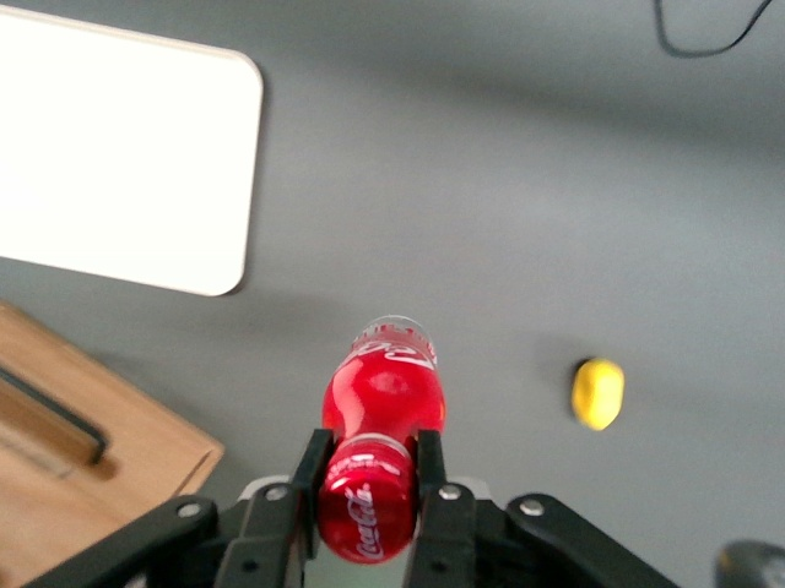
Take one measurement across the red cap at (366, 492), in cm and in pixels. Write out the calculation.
Physical size ≈ 3.4 cm
Endpoints: (366, 435), (366, 562)
Size in the image = 562 - 435 = 127 px
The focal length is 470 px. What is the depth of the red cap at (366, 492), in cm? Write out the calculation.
Distance = focal length × physical size / size in the image = 470 × 3.4 / 127 = 12.6 cm
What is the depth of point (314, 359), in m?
0.570
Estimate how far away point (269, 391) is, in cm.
58.1
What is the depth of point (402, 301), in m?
0.552
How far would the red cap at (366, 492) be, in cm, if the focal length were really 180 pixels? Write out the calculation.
Distance = focal length × physical size / size in the image = 180 × 3.4 / 127 = 4.8 cm
